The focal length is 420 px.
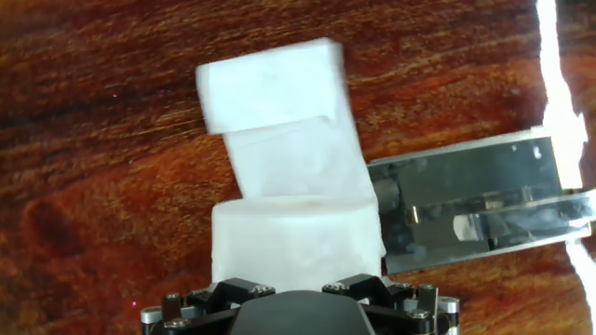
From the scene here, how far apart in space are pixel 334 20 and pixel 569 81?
8.47 inches

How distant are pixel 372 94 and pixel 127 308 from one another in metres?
0.274

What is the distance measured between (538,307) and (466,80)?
21.2 centimetres

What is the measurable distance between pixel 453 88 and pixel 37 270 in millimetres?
380

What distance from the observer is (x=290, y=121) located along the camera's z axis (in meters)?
0.356

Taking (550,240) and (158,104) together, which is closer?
(158,104)

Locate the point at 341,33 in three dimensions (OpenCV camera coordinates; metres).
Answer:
(0.034, -0.119, 0.358)

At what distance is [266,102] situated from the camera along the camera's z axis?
1.163 ft

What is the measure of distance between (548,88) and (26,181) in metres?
0.449

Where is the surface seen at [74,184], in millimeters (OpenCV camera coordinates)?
(-186, 9, 345)

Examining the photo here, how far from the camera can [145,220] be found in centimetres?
35.0

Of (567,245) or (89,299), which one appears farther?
(567,245)

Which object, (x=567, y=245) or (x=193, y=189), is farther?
(x=567, y=245)

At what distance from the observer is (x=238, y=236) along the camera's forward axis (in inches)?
8.84

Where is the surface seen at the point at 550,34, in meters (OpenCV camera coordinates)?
(0.219, -0.122, 0.370)

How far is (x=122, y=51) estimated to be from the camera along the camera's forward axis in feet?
1.131

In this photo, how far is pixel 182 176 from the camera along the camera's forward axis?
0.351 metres

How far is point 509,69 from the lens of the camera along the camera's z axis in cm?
36.9

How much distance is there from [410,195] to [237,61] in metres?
0.185

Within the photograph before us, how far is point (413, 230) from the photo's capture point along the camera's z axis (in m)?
0.364

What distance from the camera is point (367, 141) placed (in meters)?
0.362
